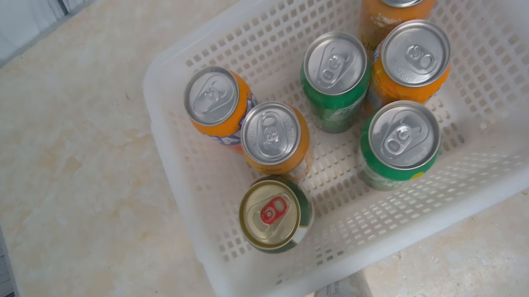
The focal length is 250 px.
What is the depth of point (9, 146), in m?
0.413
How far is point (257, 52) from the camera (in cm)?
30.0
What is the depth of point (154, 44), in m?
0.389
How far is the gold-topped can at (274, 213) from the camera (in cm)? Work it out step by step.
Actual size ≈ 6.0 cm
Edges: (248, 240), (300, 188)
Size in the image = √((300 - 248)² + (240 - 188)²) = 74 px
Distance from the camera = focal length · actual size / size in the image = 250 · 6.0 / 74 = 20.3 cm
